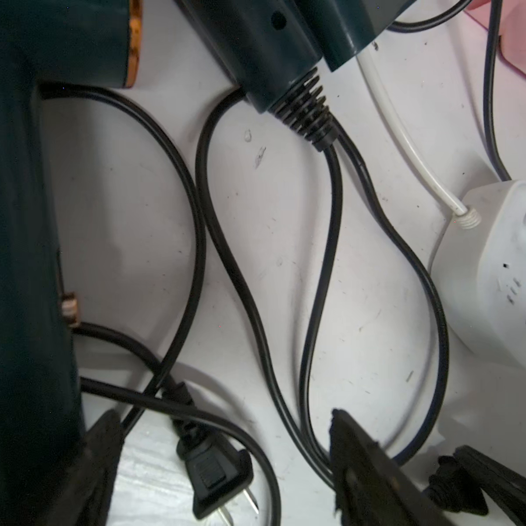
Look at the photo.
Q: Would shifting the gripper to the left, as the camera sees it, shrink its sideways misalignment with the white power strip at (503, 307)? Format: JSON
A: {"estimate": "no"}
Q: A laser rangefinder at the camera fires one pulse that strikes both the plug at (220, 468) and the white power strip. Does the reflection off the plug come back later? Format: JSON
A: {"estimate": "no"}
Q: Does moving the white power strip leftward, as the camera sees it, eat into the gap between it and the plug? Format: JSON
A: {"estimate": "yes"}
